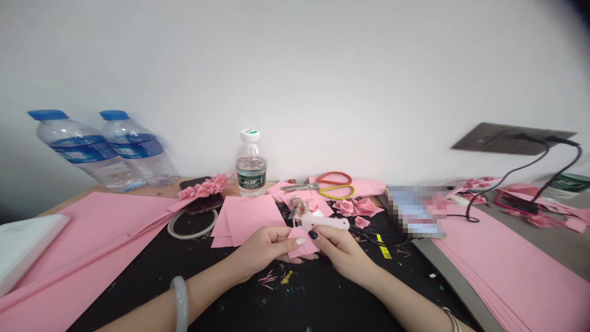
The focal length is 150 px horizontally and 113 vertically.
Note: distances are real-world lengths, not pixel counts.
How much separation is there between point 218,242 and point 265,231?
0.107 m

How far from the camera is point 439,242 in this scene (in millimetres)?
302

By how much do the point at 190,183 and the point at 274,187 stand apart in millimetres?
222

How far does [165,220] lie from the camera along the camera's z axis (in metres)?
0.277

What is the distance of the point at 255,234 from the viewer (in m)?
0.228

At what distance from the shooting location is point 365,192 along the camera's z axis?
0.409 metres

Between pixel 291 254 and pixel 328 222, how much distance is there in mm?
107

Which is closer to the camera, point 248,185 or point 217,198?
point 248,185

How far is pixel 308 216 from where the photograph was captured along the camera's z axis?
1.009ft

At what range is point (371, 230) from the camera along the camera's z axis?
327 mm

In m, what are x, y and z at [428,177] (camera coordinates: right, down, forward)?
(0.445, 0.051, 0.486)

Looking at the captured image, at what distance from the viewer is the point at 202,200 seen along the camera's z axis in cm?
34.7

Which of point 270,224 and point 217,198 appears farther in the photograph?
point 217,198

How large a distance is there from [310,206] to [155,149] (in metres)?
0.377

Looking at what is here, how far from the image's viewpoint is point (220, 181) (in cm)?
34.7

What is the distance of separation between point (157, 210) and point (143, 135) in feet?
0.653

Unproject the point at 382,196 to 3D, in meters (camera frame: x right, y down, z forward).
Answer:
(0.253, 0.118, 0.421)

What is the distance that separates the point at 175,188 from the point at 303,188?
0.335m

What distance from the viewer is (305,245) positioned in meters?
0.226

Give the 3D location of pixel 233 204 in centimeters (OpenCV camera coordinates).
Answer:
(-13.6, 11.2, 32.1)
